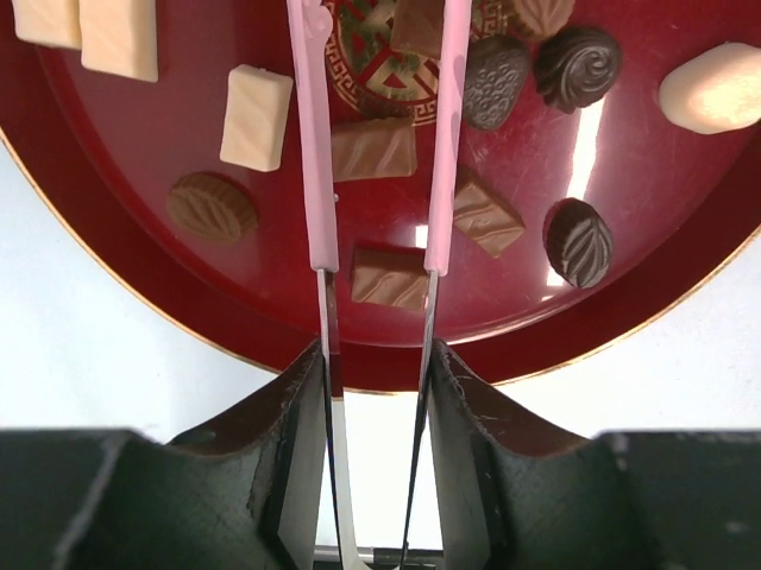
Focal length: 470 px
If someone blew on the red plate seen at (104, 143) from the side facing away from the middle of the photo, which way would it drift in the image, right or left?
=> right
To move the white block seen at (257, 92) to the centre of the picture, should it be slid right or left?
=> right
